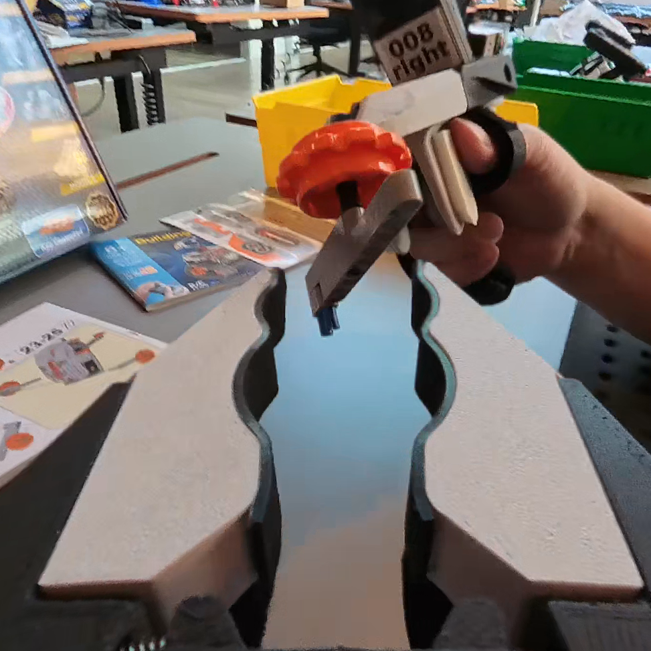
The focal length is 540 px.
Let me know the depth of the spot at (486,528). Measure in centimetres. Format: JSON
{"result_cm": 6.8}
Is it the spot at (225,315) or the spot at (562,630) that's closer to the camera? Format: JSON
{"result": "spot at (562,630)"}
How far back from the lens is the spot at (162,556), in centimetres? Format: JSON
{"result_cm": 6.8}
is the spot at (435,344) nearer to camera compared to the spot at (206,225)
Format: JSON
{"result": true}
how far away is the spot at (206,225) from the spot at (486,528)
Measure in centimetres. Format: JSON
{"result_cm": 51.1}
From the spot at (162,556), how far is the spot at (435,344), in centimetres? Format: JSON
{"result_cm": 5.9}
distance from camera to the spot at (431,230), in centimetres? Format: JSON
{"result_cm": 25.3}
